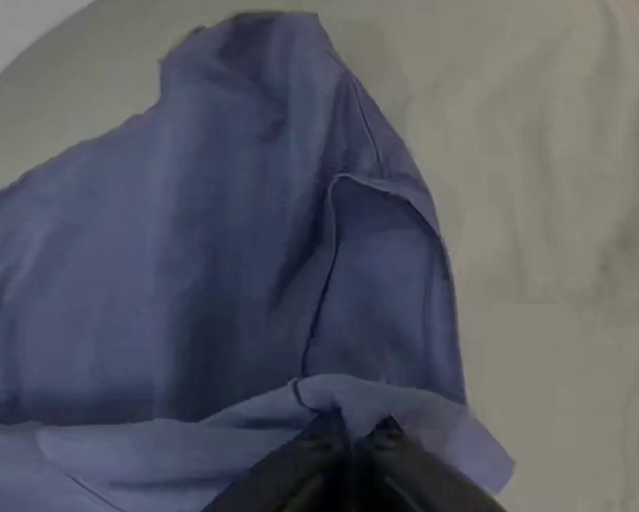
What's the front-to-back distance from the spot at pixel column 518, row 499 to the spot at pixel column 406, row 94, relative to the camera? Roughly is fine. Roughly 114 millimetres farther from the camera.
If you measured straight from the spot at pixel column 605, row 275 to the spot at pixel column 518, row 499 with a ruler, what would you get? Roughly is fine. That's roughly 116 millimetres.
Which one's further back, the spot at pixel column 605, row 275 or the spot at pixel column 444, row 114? The spot at pixel column 444, row 114 is further.
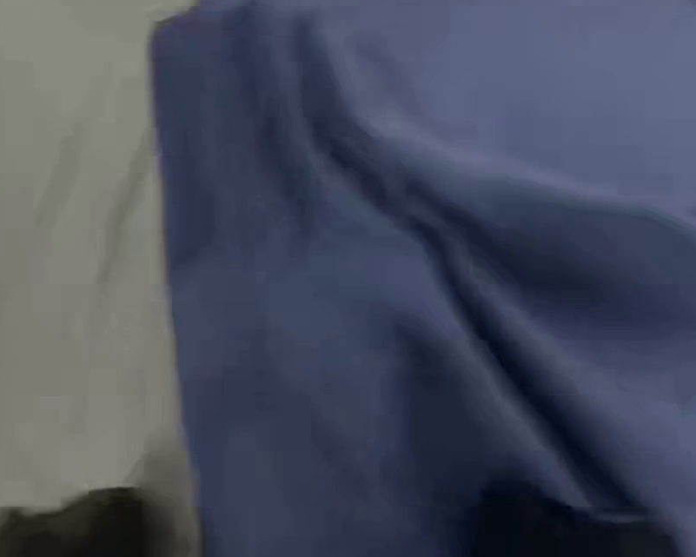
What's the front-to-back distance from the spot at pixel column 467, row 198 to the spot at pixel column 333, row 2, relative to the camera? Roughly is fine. Roughly 28 millimetres farther from the camera.
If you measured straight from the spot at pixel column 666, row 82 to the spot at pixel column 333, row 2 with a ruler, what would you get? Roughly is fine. That's roughly 138 millimetres.
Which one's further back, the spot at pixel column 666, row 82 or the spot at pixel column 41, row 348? The spot at pixel column 666, row 82 is further.
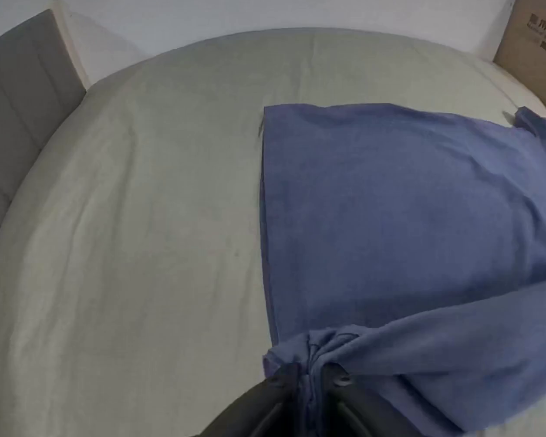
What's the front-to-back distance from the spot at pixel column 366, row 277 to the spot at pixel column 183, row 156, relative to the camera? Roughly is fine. Roughly 103 millimetres farther from the camera.
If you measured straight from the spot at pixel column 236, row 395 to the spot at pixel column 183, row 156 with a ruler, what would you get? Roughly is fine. That's roughly 241 millimetres.
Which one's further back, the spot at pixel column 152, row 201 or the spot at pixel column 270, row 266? The spot at pixel column 152, row 201 is further.
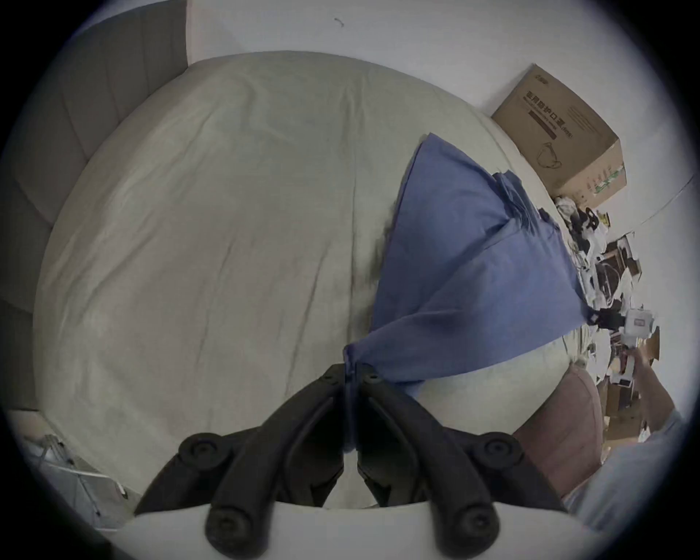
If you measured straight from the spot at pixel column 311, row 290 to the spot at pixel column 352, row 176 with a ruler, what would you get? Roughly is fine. That's roughly 151 millimetres.
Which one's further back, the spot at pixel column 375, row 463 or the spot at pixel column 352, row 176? The spot at pixel column 352, row 176 is further.
